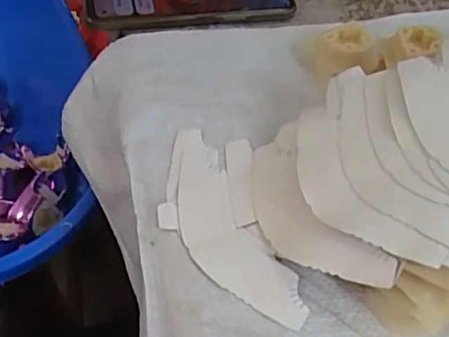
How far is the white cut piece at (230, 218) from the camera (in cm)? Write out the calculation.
Edges: (196, 128), (263, 315)
Actual span ≈ 11.0 cm
Span in the image = sqrt((263 - 196)^2 + (315 - 128)^2) = 199 px
Focal length ≈ 560 px
Distance = focal length * actual span / span in the image = 560 * 11.0 / 199 = 31.0 cm
